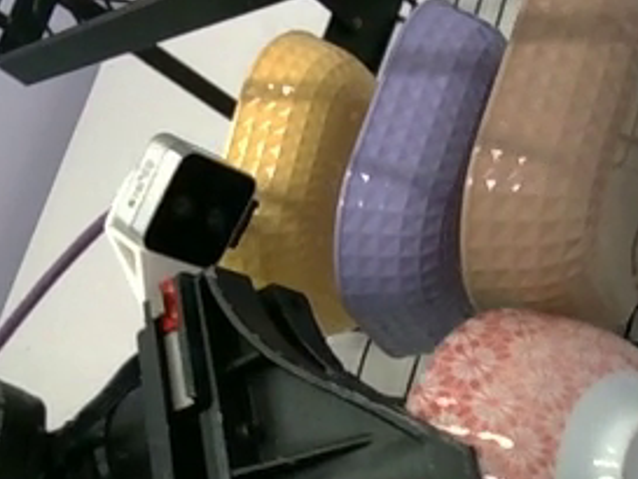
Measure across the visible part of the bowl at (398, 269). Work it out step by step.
Real span: about 14.4 cm
Edge pixels: (393, 353), (437, 0)
Span in the image = sqrt((437 - 393)^2 + (353 - 0)^2) = 356 px
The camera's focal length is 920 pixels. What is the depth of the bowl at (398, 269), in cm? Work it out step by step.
Depth = focal length * real span / span in the image = 920 * 14.4 / 356 = 37.2 cm
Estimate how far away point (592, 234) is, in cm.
31.4
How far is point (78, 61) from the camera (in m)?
0.364
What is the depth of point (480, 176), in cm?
31.1
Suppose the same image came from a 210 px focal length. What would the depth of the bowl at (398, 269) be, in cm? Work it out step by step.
Depth = focal length * real span / span in the image = 210 * 14.4 / 356 = 8.5 cm
